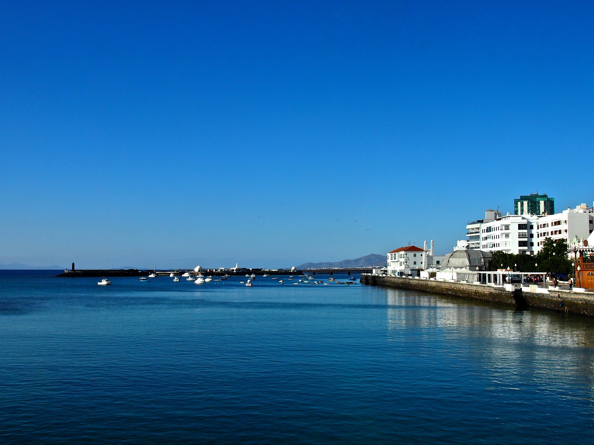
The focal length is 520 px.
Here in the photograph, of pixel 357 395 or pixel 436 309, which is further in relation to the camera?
pixel 436 309

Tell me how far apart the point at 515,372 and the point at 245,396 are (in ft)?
50.8

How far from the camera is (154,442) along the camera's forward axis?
59.2 feet

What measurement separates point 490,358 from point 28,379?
88.0 feet

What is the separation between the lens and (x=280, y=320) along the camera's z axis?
2240 inches

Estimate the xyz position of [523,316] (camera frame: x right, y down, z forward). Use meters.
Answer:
(26.03, 10.78, 60.41)

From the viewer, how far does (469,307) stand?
75618 millimetres

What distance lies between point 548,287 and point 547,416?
52.7m

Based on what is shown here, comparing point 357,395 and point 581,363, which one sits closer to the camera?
point 357,395

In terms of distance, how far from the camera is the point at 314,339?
4126cm

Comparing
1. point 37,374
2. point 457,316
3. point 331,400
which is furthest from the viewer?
point 457,316

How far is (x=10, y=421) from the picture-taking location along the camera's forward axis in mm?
20418

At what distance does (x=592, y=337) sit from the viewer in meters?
41.8

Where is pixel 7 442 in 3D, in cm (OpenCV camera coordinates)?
(-1011, 767, 1821)

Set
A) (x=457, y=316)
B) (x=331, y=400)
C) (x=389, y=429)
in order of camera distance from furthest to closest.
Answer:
(x=457, y=316)
(x=331, y=400)
(x=389, y=429)

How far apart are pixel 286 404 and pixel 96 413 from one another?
7.84 meters

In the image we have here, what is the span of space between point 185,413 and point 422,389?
11.4 metres

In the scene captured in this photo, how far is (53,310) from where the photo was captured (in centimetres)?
6902

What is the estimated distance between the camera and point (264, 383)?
26190mm

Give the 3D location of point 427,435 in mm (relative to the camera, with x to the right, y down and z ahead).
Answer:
(4710, 7694, 18924)

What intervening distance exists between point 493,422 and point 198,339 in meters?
26.3

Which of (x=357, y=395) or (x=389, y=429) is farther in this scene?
(x=357, y=395)

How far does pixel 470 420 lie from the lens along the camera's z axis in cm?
2064
